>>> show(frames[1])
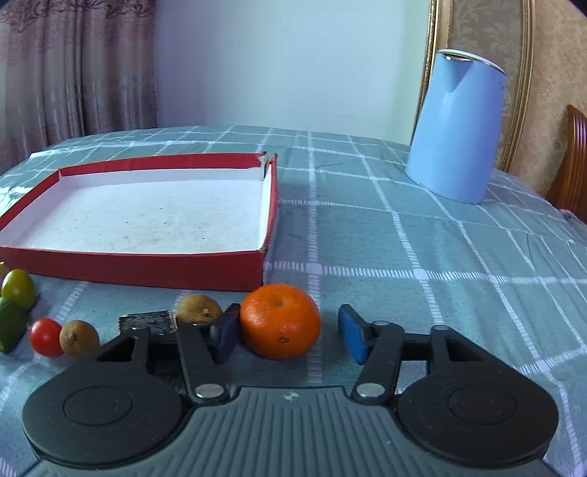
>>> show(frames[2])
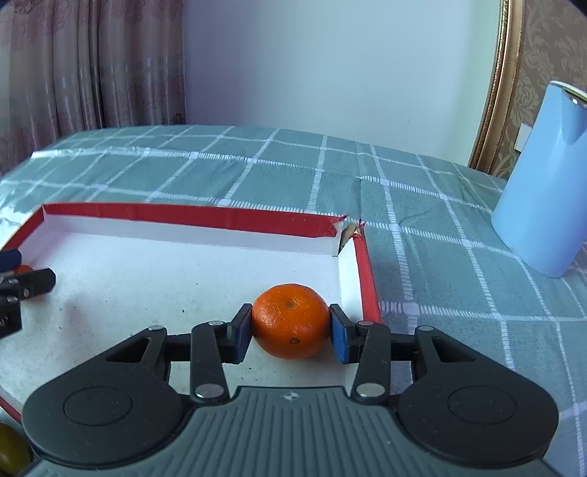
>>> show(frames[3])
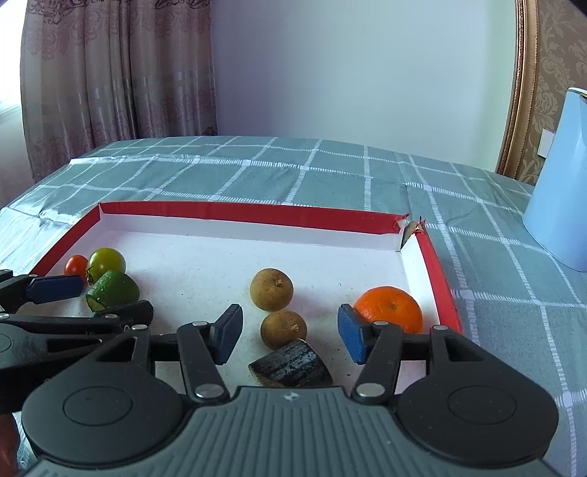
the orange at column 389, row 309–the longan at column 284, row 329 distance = 6 centimeters
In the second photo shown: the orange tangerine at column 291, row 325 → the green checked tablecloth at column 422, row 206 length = 27 centimeters
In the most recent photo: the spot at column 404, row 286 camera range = 20 centimeters
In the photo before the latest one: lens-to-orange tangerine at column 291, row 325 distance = 12 centimeters
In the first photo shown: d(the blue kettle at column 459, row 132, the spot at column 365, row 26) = 78 centimeters
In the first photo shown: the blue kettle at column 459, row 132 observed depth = 32 centimeters
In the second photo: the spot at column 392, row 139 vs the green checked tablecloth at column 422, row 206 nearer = the green checked tablecloth at column 422, row 206
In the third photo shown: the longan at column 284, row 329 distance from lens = 15 centimeters
